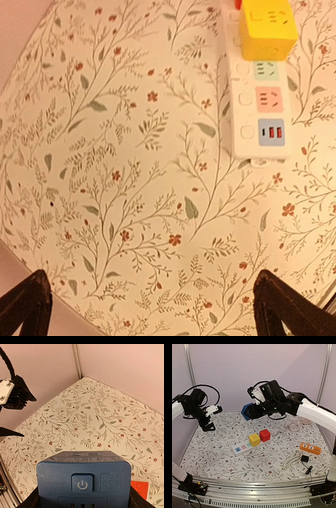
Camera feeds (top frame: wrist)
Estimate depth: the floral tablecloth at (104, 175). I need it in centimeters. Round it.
35 centimeters.
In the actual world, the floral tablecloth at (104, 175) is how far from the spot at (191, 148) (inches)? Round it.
5 inches.
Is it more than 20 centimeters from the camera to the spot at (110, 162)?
Yes.
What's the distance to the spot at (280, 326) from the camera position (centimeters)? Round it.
8 centimeters.
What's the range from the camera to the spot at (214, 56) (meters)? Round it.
0.32 meters.
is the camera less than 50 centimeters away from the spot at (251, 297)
Yes.
